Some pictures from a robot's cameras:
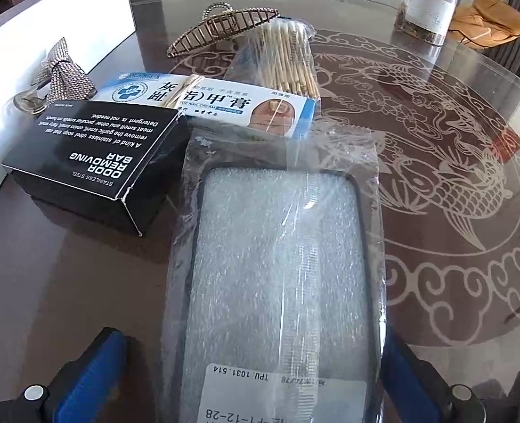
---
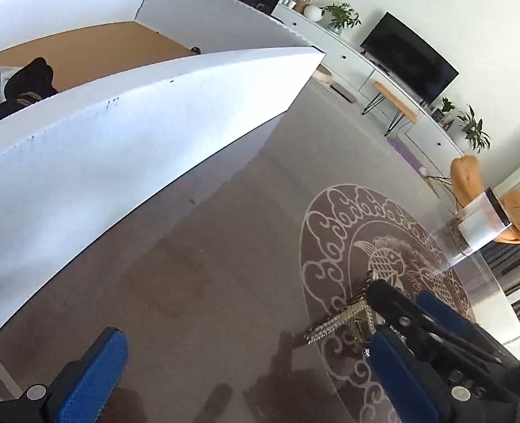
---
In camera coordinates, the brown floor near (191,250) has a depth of 174 mm.
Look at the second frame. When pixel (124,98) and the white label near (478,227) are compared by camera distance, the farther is the white label near (478,227).
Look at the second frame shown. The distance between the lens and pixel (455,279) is 351 mm.
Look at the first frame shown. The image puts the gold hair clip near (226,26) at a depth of 236 mm.
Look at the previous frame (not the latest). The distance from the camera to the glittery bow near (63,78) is 152 mm.
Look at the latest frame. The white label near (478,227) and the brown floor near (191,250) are 501 mm apart.
